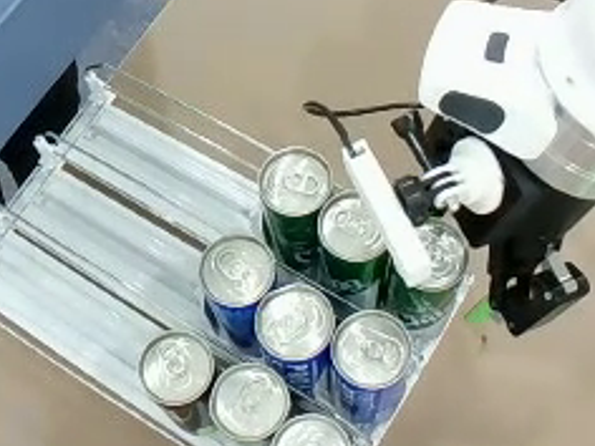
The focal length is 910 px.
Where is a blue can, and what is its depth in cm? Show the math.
Position in the image: (371, 354)
Edges: (334, 367), (409, 367)
Apparent size = 409 − 334 = 75 px
Real size ≈ 4.8 cm
Distance = focal length × real size / apparent size = 910 × 4.8 / 75 = 58.2 cm
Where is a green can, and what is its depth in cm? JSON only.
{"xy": [293, 182], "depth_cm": 61.6}
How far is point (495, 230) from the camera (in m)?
0.460
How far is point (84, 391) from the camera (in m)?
0.721
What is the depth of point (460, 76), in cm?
42.1
